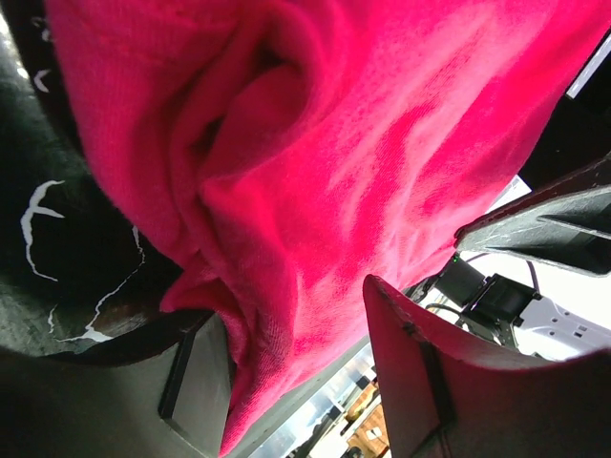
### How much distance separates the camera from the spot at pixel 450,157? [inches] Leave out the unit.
6

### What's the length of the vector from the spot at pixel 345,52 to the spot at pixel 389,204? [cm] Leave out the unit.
7

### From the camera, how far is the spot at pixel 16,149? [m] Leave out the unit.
0.06

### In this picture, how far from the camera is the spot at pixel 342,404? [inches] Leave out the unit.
36

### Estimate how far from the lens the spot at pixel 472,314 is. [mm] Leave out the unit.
539

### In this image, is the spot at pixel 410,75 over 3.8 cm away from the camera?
yes

